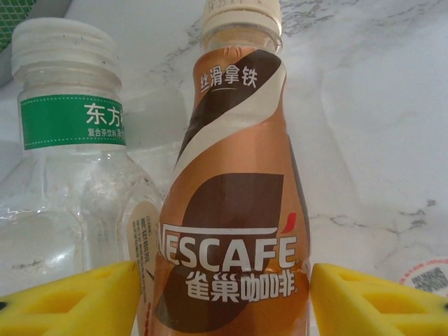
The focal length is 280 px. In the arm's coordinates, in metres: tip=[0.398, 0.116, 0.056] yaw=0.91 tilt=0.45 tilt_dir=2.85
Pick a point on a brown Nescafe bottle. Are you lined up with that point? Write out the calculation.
Brown Nescafe bottle: at (234, 210)
Spot straight below the gripper: (225, 276)
Offset right in the image ≈ 0.005 m
Offset up in the image ≈ 0.024 m
Image right, in the arm's axes = (cos(yaw), sin(yaw)) = (cos(0.91), sin(0.91)) = (0.614, 0.790)
Image up, in the arm's axes = (-sin(yaw), cos(yaw)) = (-0.790, 0.614)
Move = offset right * image right + offset up * image up = 0.005 * (0.614, 0.790) + 0.024 * (-0.790, 0.614) = (-0.016, 0.019) m
Target = tip + move = (0.398, 0.116) + (-0.016, 0.019) = (0.382, 0.135) m
Length of the move = sqrt((-0.016)^2 + 0.019^2) = 0.025 m
Lined up (within 0.02 m)? 0.025 >= 0.02, so no
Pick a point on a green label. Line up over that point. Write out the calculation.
Green label: at (56, 123)
Spot straight below the gripper: (225, 276)
Offset right in the image ≈ -0.063 m
Offset up in the image ≈ 0.053 m
Image right, in the arm's axes = (cos(yaw), sin(yaw)) = (cos(0.91), sin(0.91)) = (0.614, 0.790)
Image up, in the arm's axes = (-sin(yaw), cos(yaw)) = (-0.790, 0.614)
Move = offset right * image right + offset up * image up = -0.063 * (0.614, 0.790) + 0.053 * (-0.790, 0.614) = (-0.081, -0.017) m
Target = tip + move = (0.398, 0.116) + (-0.081, -0.017) = (0.317, 0.099) m
Length of the move = sqrt((-0.081)^2 + (-0.017)^2) = 0.083 m
Already lined up (within 0.02 m)? 0.083 >= 0.02, so no
